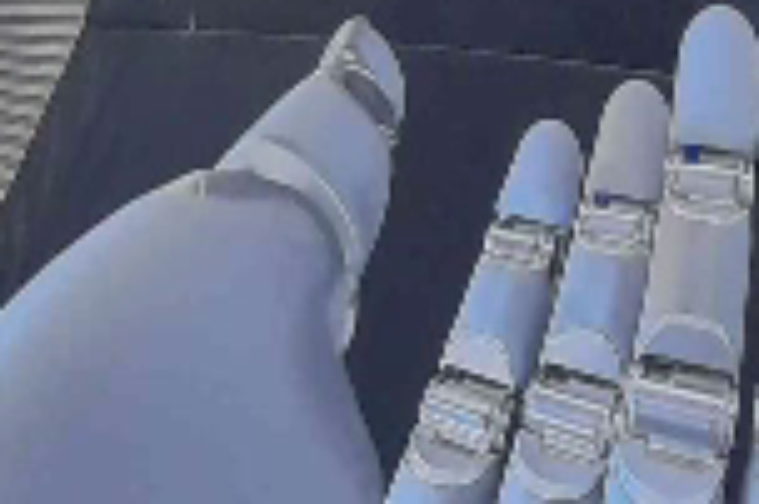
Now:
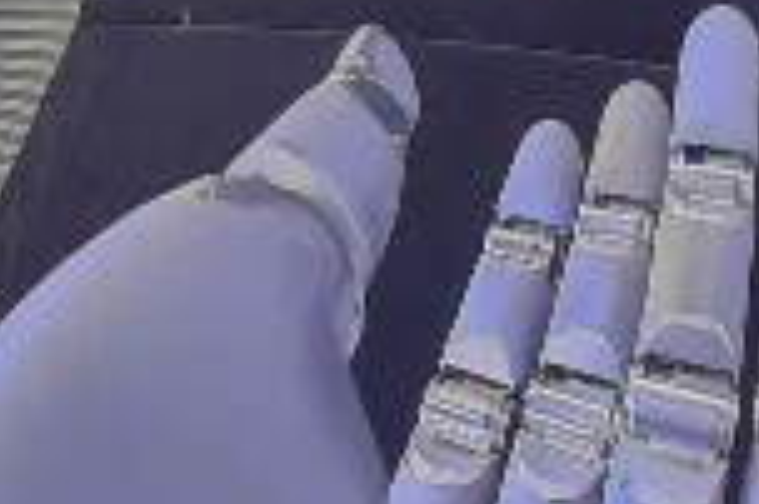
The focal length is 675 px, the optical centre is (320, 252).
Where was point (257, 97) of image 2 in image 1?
[261, 102]
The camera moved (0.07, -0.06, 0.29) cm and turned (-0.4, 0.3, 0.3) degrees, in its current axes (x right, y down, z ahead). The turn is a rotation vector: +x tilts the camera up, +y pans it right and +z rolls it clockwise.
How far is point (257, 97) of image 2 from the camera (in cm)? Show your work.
Same point in image 1: (261, 102)
Lens distortion: too large to triangulate
Estimated depth ≈ 91.9 cm
